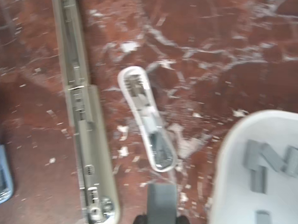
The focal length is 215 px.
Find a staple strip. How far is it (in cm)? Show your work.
Location: (161, 206)
Edge pixels: (147, 212), (176, 213)
Size in the image = √((176 - 147)² + (213 - 212)²) = 29 px
Physical size ≈ 1.3 cm
Distance from the camera = focal length · physical size / size in the image = 215 · 1.3 / 29 = 9.6 cm
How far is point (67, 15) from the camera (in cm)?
26.2
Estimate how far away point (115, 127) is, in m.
0.254
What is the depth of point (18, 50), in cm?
28.2
